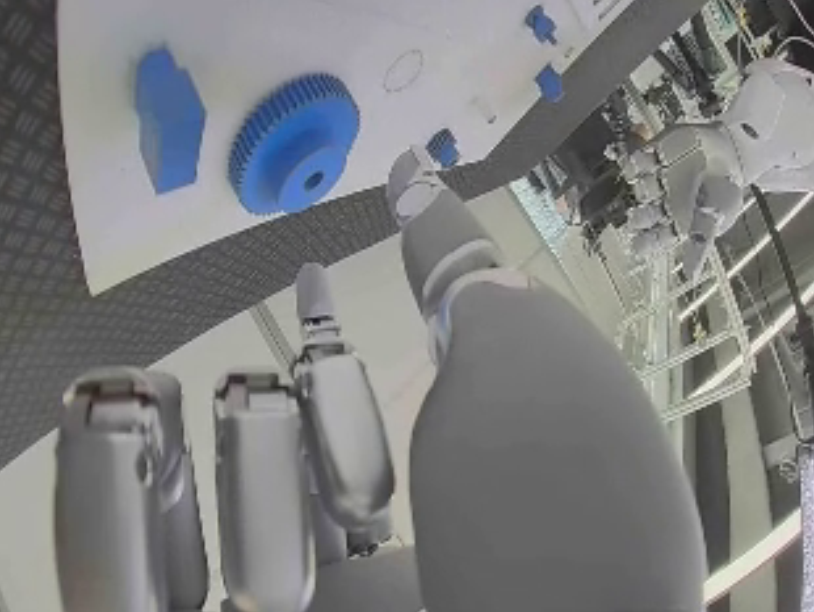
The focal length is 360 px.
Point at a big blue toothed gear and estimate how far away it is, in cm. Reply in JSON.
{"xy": [298, 140], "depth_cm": 12.5}
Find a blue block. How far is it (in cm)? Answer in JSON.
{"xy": [171, 114], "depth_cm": 6.5}
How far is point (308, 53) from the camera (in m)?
0.109
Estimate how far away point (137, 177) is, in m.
0.097
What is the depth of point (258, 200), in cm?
13.7
